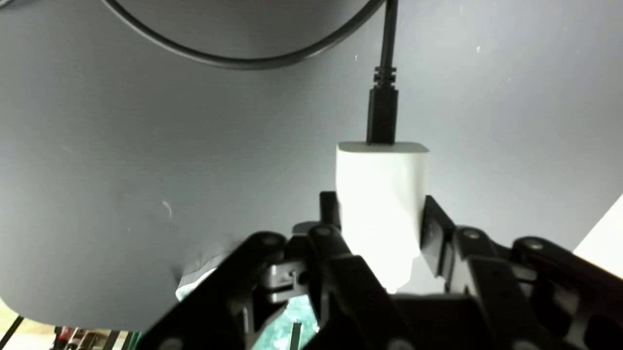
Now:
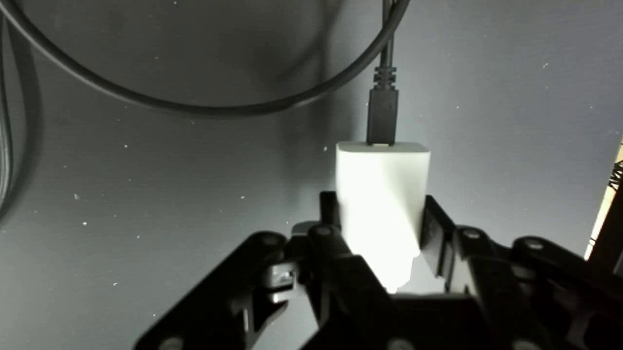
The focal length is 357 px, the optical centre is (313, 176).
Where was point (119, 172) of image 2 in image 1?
out of view
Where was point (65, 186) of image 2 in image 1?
out of view
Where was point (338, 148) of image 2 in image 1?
moved
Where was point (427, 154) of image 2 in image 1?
moved
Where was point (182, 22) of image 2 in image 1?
out of view
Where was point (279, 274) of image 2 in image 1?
moved
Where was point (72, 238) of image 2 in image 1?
out of view
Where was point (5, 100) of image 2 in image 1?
out of view
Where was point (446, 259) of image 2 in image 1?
on the gripper
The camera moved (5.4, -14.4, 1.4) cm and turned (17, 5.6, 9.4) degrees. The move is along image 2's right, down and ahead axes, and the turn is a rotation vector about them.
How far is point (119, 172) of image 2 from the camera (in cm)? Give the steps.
Same point in image 1: out of view, so can't triangulate
Depth ~ 20.8 cm
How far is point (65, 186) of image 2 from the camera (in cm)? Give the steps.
Same point in image 1: out of view, so can't triangulate
Depth ~ 20.7 cm
